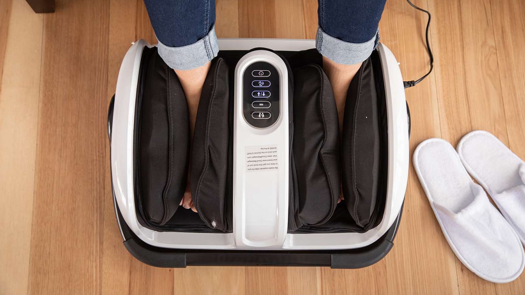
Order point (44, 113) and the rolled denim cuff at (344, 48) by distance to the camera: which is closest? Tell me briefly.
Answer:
the rolled denim cuff at (344, 48)
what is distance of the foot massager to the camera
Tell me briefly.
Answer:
Depth: 716 mm.
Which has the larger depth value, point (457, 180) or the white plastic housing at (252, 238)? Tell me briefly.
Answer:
Point (457, 180) is deeper.
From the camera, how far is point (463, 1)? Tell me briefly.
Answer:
1102 mm or so.
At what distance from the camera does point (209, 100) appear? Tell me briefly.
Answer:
Its depth is about 740 mm.
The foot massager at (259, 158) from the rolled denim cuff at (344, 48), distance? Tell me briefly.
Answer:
Somewhere around 203 mm.
